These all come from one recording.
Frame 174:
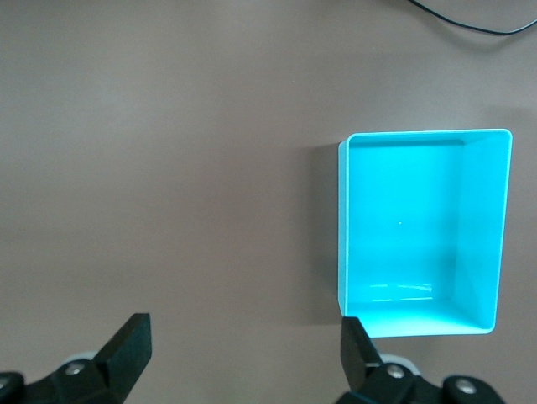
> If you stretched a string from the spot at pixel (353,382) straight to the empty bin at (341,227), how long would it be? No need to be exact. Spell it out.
forty-four centimetres
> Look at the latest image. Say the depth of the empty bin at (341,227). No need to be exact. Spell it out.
fifty-six centimetres
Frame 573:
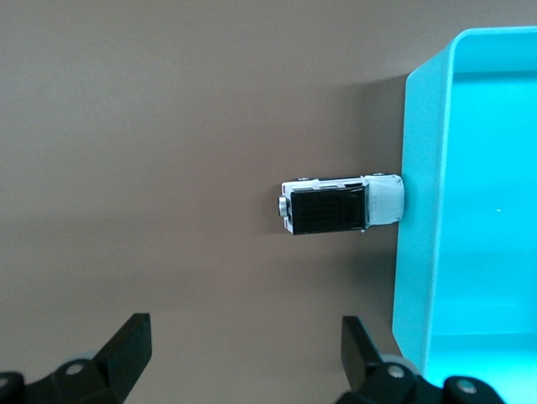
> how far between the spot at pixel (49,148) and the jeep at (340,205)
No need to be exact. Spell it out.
thirty-one centimetres
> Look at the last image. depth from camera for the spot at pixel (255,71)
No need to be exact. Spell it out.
thirty-three centimetres
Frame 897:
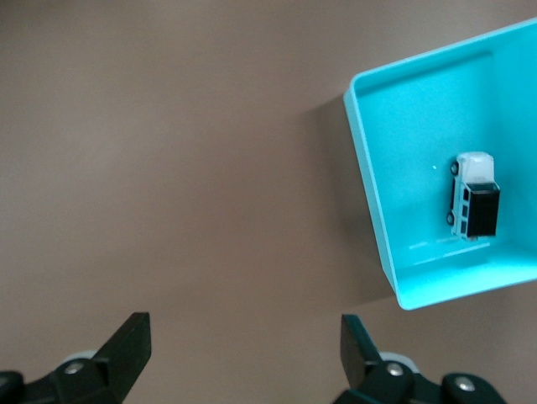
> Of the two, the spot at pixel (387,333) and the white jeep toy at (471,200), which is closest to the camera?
the white jeep toy at (471,200)
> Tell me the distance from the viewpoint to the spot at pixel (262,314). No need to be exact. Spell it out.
fifty-seven centimetres
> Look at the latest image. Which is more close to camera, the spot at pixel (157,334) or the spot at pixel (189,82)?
the spot at pixel (189,82)
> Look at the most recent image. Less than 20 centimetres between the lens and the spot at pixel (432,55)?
nope
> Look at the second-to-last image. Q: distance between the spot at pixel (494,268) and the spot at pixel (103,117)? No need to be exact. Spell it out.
forty-six centimetres
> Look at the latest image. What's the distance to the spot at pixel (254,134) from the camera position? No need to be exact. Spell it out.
fifty centimetres
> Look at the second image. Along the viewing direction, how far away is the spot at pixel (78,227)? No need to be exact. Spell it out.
thirty-six centimetres
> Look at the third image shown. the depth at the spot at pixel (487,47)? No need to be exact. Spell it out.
forty-three centimetres
